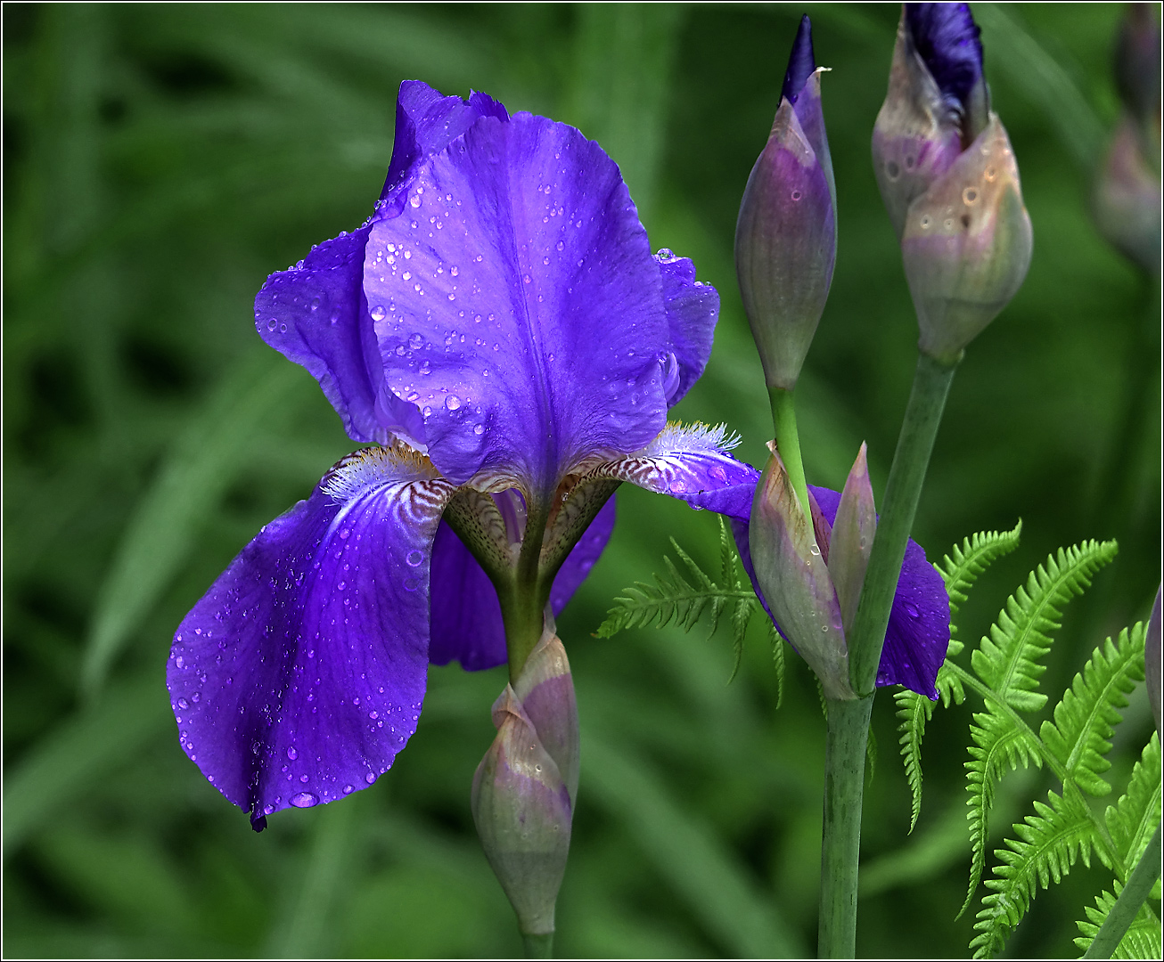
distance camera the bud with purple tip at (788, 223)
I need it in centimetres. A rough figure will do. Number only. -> 33
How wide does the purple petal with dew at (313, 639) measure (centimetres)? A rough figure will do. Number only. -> 5
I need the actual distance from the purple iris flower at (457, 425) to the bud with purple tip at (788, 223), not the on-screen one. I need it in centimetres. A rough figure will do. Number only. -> 8
